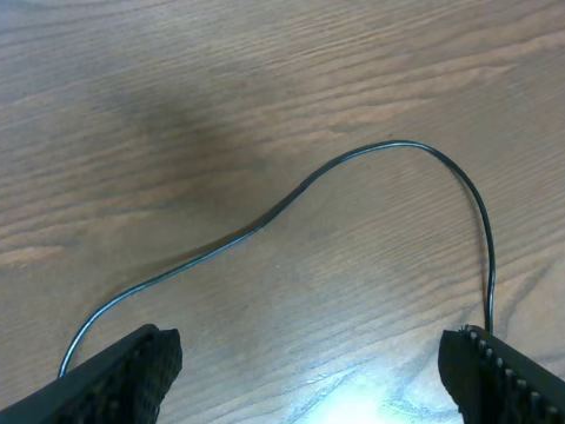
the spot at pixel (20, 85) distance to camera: 0.351 meters
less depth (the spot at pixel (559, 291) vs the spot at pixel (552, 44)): the spot at pixel (559, 291)
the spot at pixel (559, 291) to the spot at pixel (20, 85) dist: 0.503 meters
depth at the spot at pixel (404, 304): 0.307 meters
